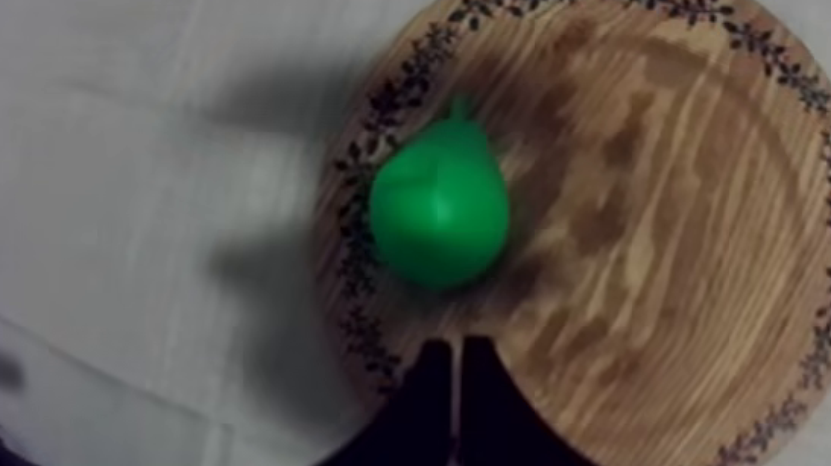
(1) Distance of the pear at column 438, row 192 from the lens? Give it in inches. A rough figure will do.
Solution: 10
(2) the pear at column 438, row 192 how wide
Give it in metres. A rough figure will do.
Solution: 0.07
